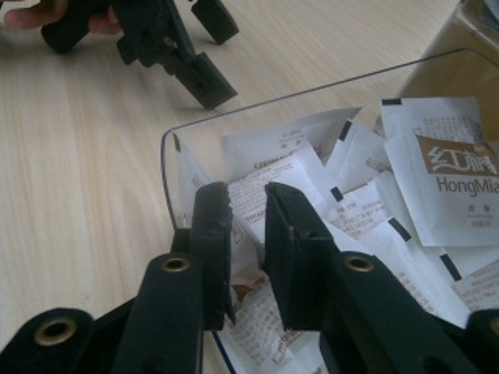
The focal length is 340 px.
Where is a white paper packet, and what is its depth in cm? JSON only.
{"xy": [254, 147], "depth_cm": 15.4}
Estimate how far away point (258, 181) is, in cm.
14.6
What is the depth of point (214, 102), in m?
0.228
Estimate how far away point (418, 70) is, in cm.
16.3
